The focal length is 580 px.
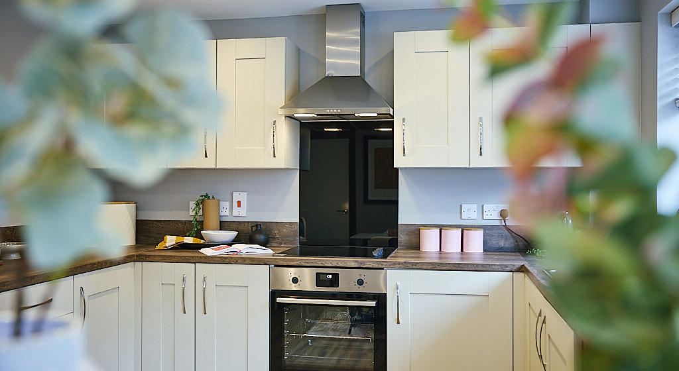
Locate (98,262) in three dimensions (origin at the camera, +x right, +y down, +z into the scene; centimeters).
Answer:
(-128, 41, 308)

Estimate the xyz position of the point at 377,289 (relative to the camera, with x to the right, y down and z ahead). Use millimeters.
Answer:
(206, 561, 3125)

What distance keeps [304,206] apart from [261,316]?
0.89m

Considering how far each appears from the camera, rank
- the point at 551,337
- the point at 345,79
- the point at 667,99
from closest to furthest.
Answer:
the point at 551,337
the point at 667,99
the point at 345,79

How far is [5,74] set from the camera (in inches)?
139

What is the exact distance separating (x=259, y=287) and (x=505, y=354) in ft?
4.53

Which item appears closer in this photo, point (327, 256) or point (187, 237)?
point (327, 256)

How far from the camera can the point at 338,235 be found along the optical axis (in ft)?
12.6

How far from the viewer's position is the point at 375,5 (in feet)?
11.9

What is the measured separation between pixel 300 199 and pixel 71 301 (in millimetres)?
1545

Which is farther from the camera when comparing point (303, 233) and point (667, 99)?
point (303, 233)

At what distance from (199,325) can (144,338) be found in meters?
0.36

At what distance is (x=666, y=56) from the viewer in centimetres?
298

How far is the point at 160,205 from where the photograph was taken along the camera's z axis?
13.4ft

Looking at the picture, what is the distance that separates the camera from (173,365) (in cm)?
339

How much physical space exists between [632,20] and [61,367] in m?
3.76

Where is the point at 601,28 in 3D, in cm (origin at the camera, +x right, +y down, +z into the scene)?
(146, -88, 323)

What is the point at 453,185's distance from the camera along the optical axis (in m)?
3.68

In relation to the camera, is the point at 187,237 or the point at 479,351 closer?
the point at 479,351

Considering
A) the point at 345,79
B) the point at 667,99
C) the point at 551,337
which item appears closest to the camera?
the point at 551,337

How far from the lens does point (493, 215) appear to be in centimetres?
363

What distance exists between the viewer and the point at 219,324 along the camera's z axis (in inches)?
131

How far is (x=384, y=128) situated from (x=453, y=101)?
0.54 meters
